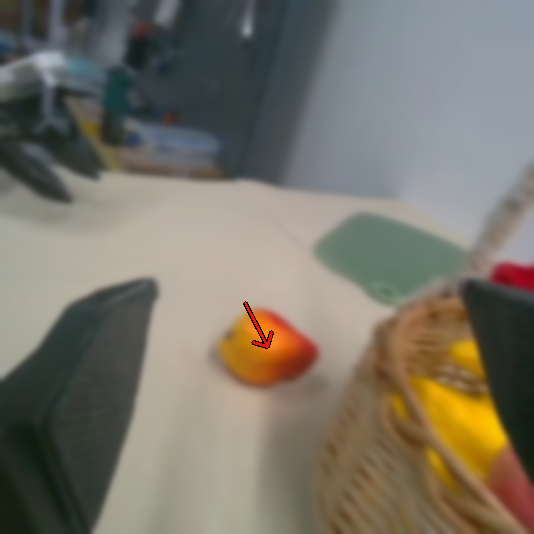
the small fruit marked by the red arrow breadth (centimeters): 6.0
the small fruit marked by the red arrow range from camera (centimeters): 29.6
